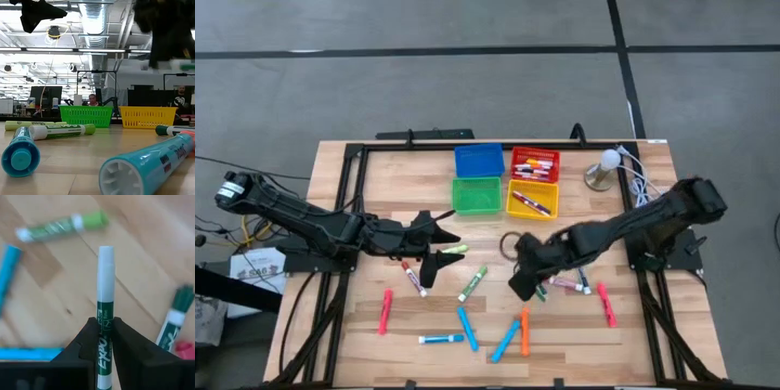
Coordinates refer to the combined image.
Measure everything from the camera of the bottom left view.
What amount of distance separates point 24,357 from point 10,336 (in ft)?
0.157

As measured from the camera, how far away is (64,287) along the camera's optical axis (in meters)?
0.233

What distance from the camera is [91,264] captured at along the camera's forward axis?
22.0 cm

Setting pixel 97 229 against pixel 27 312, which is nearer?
pixel 97 229

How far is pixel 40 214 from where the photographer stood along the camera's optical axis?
0.787ft

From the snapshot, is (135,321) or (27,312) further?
(27,312)

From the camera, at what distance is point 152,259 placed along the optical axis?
0.199m

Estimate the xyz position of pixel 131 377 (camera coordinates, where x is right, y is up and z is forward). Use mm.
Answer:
(13, -33, 69)

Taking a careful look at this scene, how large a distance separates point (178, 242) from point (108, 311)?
0.139m

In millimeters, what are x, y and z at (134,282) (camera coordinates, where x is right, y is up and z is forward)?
(42, 11, 206)

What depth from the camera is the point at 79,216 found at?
207 mm

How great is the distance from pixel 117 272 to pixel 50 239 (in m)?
0.103

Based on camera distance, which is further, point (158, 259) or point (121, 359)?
point (158, 259)

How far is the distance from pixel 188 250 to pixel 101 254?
135 millimetres

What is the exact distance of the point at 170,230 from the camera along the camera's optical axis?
19.3 centimetres

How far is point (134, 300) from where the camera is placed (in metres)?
0.207

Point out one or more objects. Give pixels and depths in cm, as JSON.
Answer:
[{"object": "dark-green marker", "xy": [104, 303], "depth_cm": 9.5}]

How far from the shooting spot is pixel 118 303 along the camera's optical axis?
212mm
